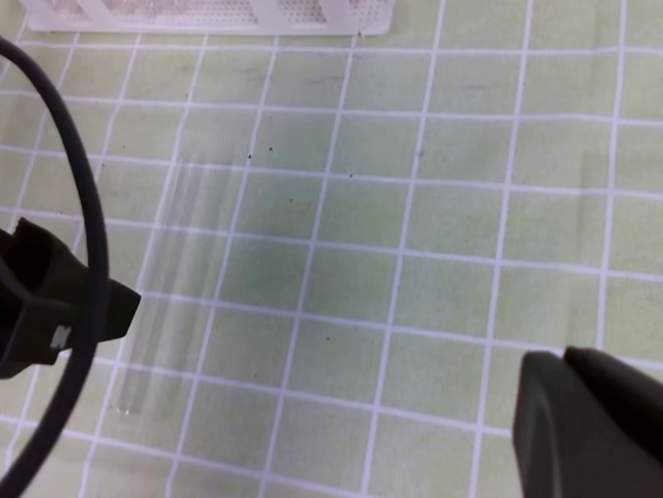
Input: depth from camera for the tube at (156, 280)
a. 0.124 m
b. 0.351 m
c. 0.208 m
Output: b
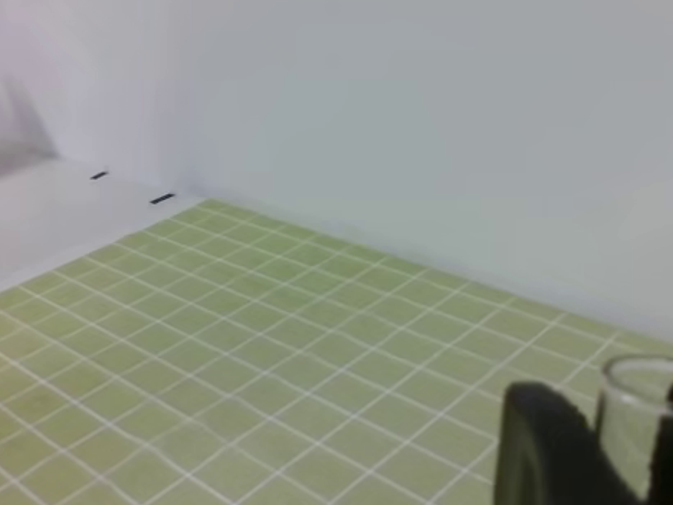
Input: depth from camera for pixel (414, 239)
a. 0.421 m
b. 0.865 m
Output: b
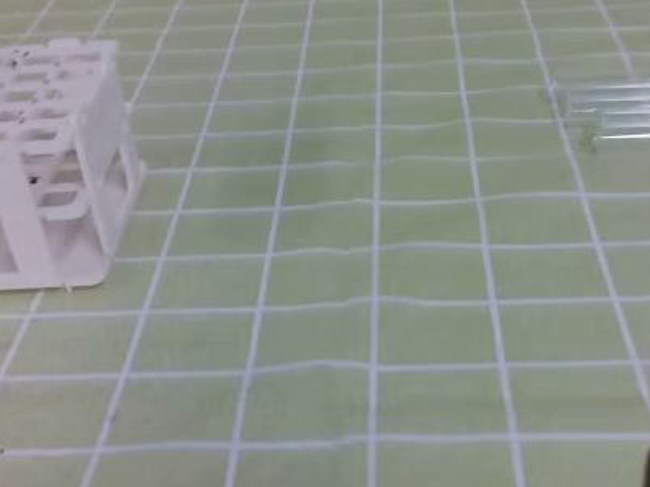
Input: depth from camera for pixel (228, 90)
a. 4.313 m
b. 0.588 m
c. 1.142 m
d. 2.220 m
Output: b
